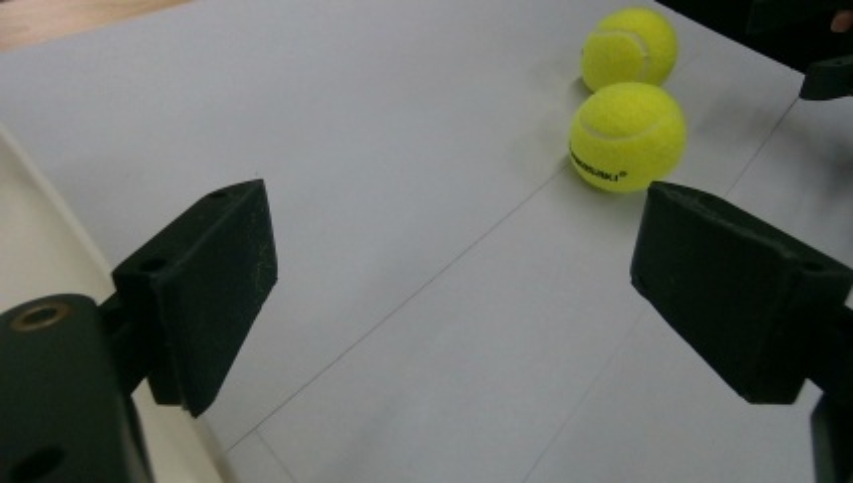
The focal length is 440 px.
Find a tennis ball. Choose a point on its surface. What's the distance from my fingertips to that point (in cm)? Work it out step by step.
Where the fingertips would meet: at (445, 222), depth ≈ 10.8 cm
Tennis ball: at (628, 129), depth ≈ 24.2 cm
Ahead = object depth - fingertip depth = 24.2 - 10.8 = 13.4 cm
Right of the fingertips ≈ 10.8 cm
Down from the fingertips ≈ -5.8 cm
Total distance = √(ahead² + right² + down²) = √(13.4² + 10.8² + (-5.8)²) = 18.2 cm
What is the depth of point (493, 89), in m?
0.334
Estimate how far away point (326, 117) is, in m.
0.286
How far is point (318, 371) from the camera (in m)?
0.193
